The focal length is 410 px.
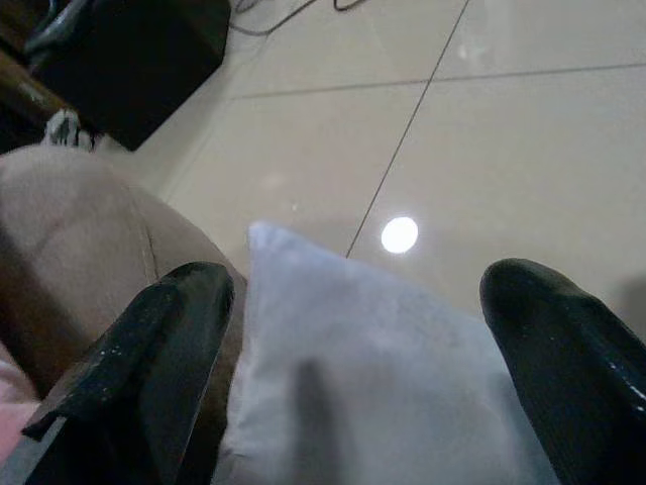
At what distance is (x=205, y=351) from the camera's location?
86 mm

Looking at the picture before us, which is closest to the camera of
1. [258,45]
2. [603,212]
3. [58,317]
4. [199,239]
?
[58,317]

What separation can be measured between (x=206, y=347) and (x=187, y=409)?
0.049ft

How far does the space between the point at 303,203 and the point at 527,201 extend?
1.186 ft

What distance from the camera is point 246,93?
1015 millimetres

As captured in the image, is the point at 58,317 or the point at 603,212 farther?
the point at 603,212

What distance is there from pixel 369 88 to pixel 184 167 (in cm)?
48.2

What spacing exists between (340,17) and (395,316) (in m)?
0.982

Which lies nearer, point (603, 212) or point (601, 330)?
point (601, 330)

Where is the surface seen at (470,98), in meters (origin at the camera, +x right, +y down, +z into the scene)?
(0.233, -0.232, 0.656)

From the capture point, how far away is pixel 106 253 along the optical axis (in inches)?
9.81

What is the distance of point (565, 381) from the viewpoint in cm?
7.2

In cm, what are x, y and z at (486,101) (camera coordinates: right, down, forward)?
(24.9, -22.0, 63.5)

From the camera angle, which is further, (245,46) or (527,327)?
(245,46)

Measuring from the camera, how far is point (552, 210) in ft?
1.619

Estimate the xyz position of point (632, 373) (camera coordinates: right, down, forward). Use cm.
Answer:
(4.5, 1.9, 6.0)

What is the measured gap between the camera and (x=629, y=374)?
0.060 metres

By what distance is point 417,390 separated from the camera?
0.149 meters

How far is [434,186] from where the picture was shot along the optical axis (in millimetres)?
601

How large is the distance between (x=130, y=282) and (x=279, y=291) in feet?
0.371

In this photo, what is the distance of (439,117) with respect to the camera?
668mm

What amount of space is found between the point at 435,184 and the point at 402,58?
332 mm

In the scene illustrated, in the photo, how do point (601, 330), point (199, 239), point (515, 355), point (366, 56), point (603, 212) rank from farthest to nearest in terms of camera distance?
point (366, 56) → point (603, 212) → point (199, 239) → point (515, 355) → point (601, 330)
